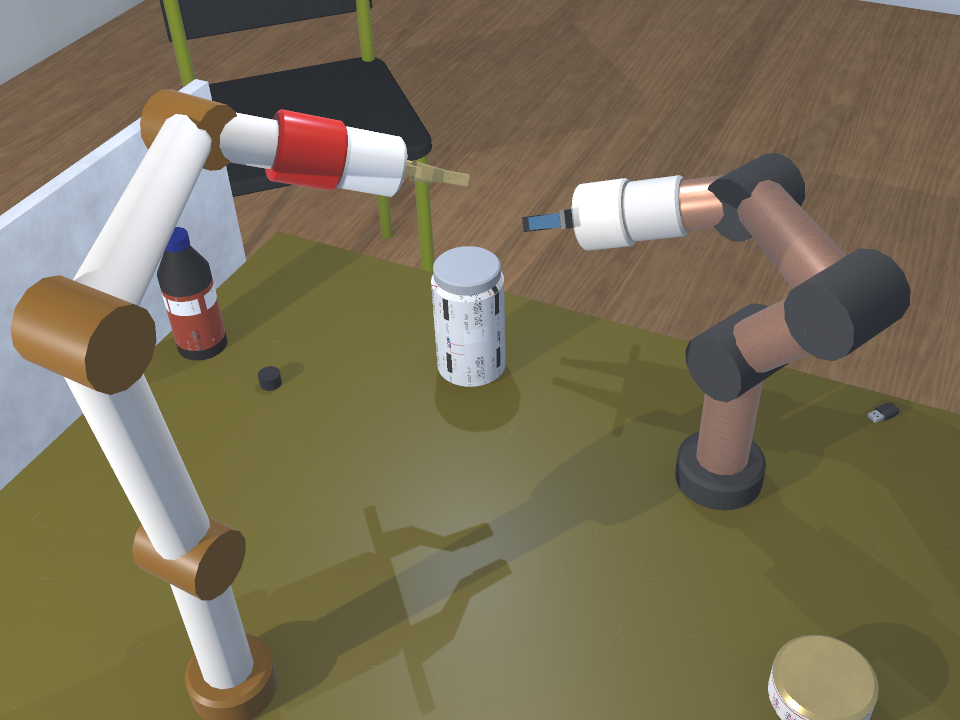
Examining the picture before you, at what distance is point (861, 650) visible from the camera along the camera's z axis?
0.952 m

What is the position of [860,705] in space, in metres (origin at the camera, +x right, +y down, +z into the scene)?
(0.307, 0.279, 0.873)

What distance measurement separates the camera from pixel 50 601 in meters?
1.019

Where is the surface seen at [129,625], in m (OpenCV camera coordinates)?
(-0.323, 0.244, 0.996)

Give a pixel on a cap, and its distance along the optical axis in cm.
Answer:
(269, 378), 122.4 cm

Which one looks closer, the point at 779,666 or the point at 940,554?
the point at 779,666

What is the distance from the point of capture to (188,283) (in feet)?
3.951

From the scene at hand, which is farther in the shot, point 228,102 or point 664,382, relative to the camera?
point 228,102

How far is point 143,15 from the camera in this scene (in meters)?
3.662

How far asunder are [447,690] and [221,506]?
31.9 centimetres

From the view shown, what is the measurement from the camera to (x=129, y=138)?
1.276 metres

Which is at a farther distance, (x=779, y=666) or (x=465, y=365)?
(x=465, y=365)

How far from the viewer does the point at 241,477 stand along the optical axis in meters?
1.132

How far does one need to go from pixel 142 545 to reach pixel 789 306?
20.98 inches

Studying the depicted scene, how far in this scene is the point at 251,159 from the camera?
0.928 meters

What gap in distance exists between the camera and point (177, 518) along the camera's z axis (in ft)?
2.487

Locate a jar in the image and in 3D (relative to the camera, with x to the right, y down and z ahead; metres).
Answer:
[469,316], at (-0.011, -0.046, 1.151)

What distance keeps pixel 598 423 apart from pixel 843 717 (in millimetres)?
411

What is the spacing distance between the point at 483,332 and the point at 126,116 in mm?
2311
